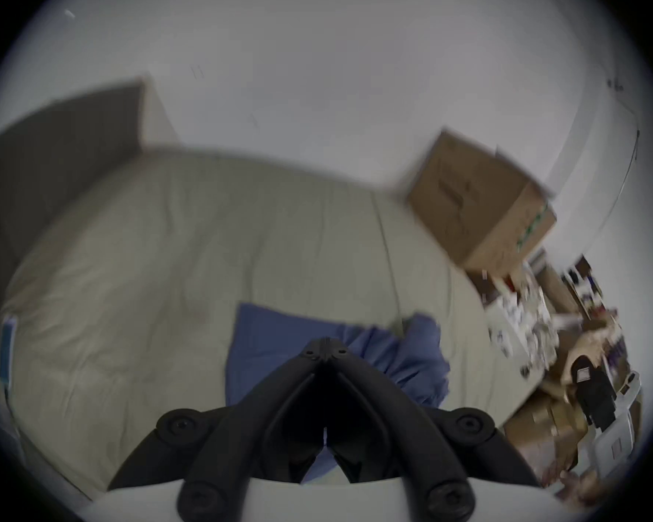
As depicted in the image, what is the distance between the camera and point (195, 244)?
1.237 ft

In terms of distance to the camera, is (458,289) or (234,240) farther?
(458,289)

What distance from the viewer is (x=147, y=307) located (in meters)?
0.258

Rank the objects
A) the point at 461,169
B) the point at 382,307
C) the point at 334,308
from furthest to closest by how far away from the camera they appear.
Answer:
the point at 461,169, the point at 382,307, the point at 334,308

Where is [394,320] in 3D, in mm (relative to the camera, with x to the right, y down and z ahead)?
(152, 133, 443)

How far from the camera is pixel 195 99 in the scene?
62.3 centimetres

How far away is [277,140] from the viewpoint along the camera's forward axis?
2.837 feet

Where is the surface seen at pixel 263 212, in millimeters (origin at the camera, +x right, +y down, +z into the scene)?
(-165, -128, 526)

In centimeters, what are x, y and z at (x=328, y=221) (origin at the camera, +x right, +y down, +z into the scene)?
(0.7, -11.5, 60.4)

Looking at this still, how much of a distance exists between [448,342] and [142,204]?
0.857m

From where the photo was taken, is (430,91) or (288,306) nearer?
(288,306)

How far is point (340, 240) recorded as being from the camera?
22.07 inches

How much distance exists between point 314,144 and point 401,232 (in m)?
0.585

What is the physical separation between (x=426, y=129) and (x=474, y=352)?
1032mm

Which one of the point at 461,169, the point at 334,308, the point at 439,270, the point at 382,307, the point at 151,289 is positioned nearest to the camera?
the point at 151,289

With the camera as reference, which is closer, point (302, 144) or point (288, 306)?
point (288, 306)

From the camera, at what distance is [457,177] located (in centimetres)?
81.6

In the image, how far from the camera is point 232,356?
0.274 meters

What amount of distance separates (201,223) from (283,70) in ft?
2.422

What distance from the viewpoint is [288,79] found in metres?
0.652

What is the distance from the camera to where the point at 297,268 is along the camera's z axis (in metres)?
0.438

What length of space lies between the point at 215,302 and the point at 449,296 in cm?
64.3

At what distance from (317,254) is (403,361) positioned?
11.66 inches
